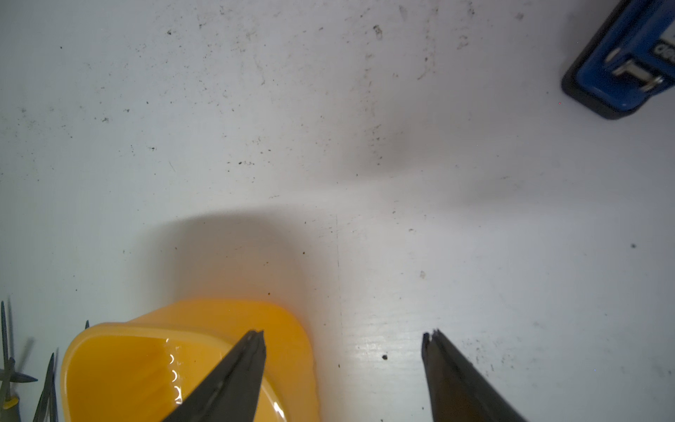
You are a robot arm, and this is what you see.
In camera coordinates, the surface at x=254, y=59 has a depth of 18 centimeters.
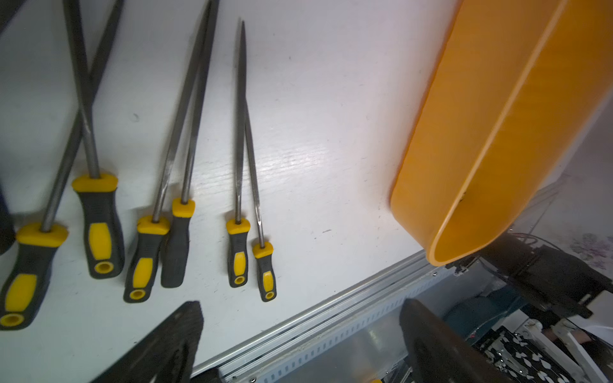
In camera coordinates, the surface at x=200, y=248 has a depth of 16 centimeters.
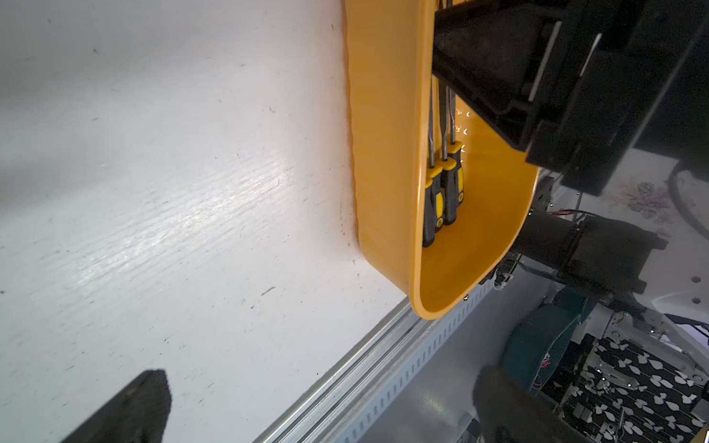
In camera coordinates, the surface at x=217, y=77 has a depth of 14 centimeters.
